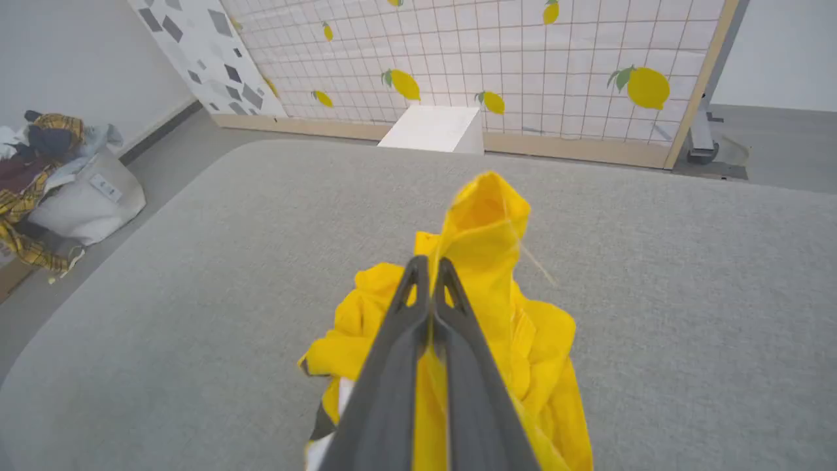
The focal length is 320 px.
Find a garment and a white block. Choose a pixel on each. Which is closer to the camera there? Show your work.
Garment: at (527, 328), depth ≈ 21.5 cm
White block: at (434, 128), depth ≈ 85.3 cm
Compare the depths: 21.5 < 85.3
Answer: garment
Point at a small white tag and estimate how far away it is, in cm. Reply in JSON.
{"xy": [100, 184], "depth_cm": 110.2}
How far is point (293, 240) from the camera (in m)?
0.357
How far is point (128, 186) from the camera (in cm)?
121.1
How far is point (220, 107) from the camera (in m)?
1.388
